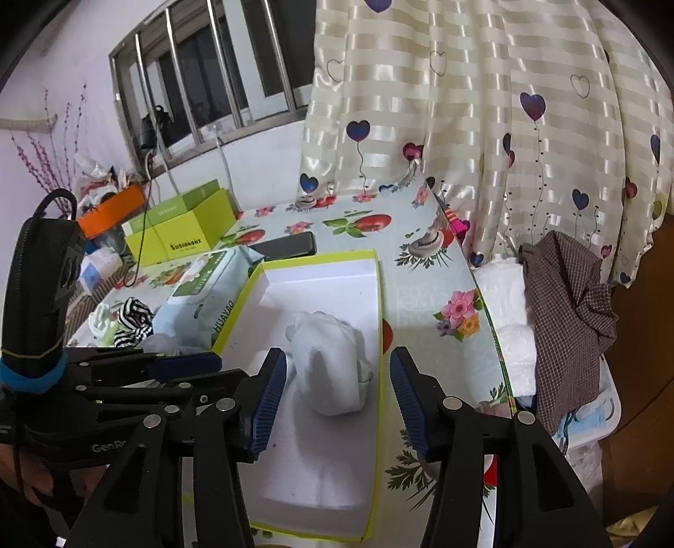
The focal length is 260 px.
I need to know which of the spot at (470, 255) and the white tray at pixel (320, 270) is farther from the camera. spot at (470, 255)
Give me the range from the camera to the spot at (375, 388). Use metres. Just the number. 0.191
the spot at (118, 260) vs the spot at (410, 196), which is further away spot at (118, 260)
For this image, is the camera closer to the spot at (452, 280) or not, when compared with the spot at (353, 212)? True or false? true
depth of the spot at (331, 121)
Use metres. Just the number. 0.438
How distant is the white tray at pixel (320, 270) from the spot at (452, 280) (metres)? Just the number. 0.157
